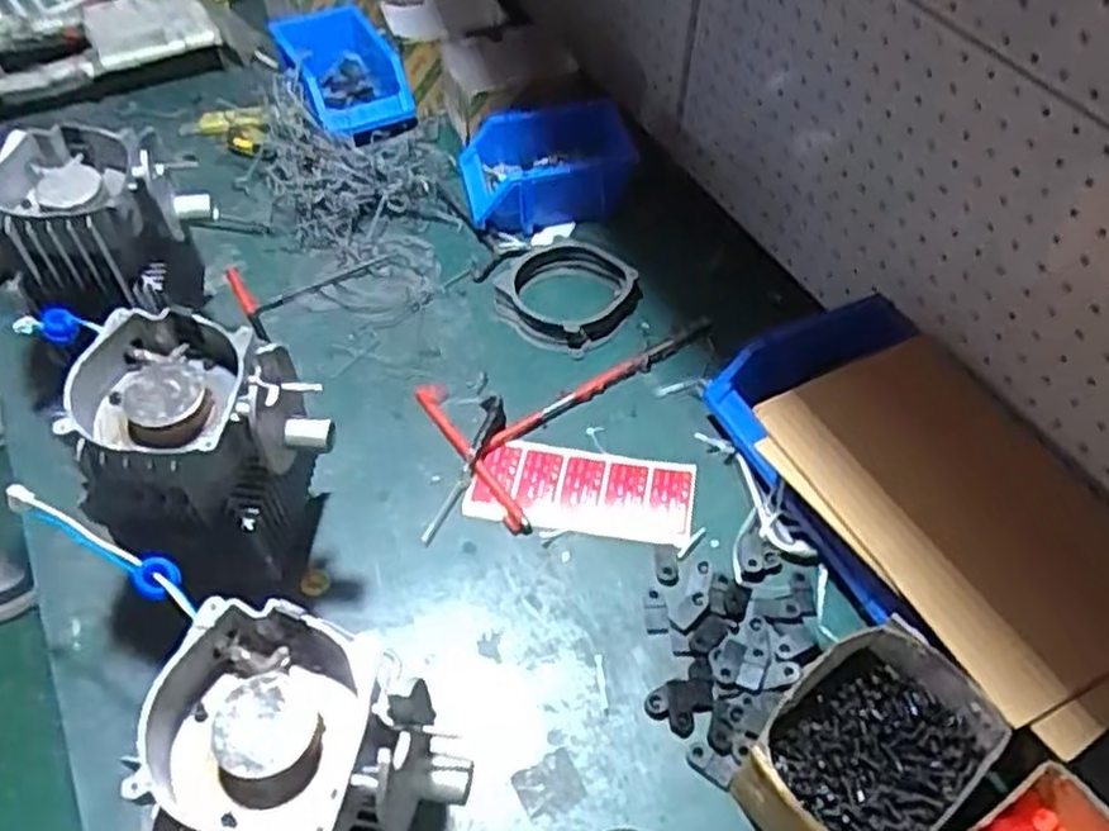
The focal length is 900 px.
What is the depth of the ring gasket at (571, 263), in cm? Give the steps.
Edge pixels: (495, 293), (641, 293)
True size ≈ 14.6 cm
Size in pixels = 641 - 495 = 146 px
Depth = focal length * true size / size in pixels = 900 * 14.6 / 146 = 90.0 cm
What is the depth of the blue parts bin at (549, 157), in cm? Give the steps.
Edge pixels: (463, 184), (637, 148)
True size ≈ 19.1 cm
Size in pixels = sqrt((637 - 463)^2 + (184 - 148)^2) = 178 px
Depth = focal length * true size / size in pixels = 900 * 19.1 / 178 = 96.6 cm
